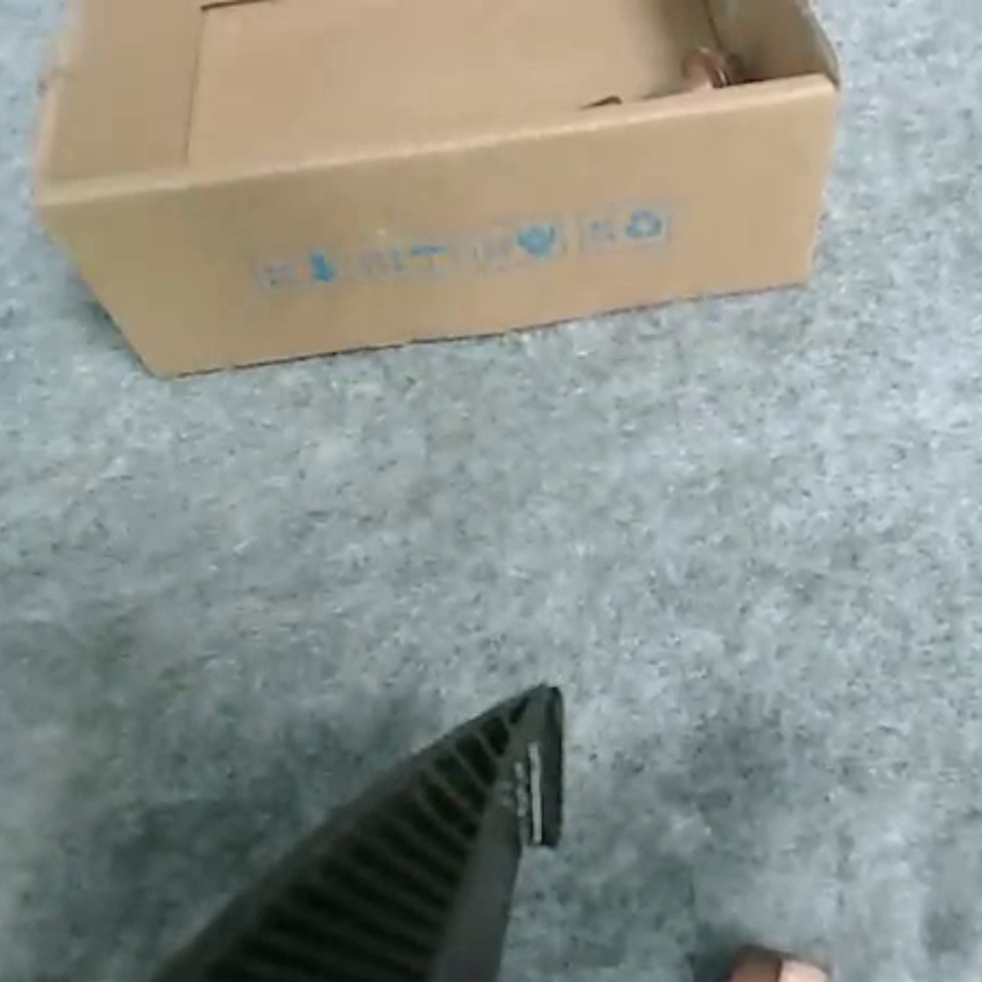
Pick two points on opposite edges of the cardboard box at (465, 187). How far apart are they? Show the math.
Real size ≈ 15.3 cm
Endpoints: (34, 187), (824, 187)
Apparent size = 824 − 34 = 790 px
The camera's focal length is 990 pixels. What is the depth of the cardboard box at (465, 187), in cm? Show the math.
Depth = focal length × real size / apparent size = 990 × 15.3 / 790 = 19.2 cm
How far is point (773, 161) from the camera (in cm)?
20.1
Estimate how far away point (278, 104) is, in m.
0.274
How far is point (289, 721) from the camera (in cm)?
17.8
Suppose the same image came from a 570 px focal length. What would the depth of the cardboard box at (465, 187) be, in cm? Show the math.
Depth = focal length × real size / apparent size = 570 × 15.3 / 790 = 11.0 cm
